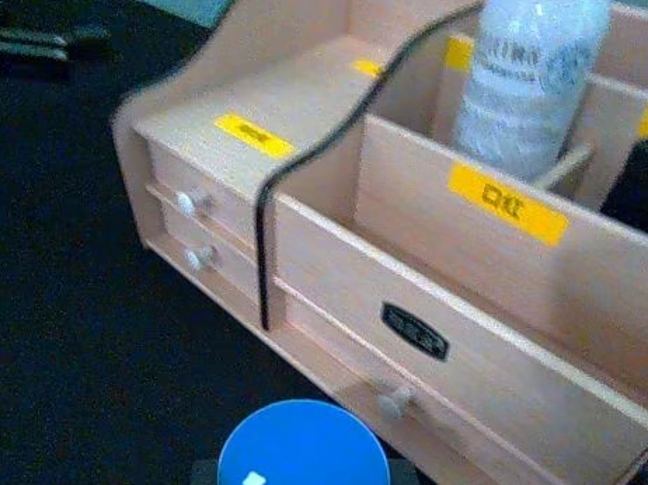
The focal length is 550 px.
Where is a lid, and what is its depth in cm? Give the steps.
Position in the image: (303, 471)
Endpoints: (218, 482), (389, 482)
Size in pixels = 389 - 218 = 171 px
Actual size ≈ 4.7 cm
Distance from the camera = focal length * actual size / size in pixels = 550 * 4.7 / 171 = 15.1 cm
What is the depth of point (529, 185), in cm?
20.8
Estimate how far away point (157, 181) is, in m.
0.314
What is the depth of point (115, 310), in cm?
31.2
